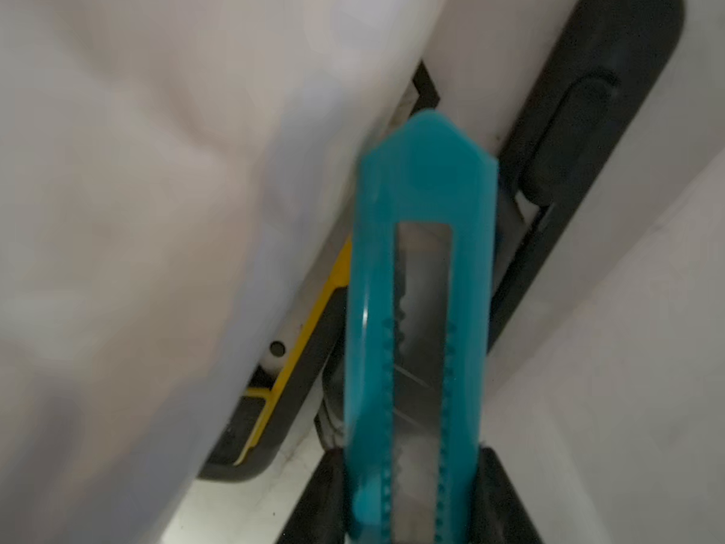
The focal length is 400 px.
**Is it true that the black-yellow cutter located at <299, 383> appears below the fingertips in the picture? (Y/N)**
N

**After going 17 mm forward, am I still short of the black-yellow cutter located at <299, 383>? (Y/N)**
Y

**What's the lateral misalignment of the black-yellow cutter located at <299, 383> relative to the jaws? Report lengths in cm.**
3.6 cm left

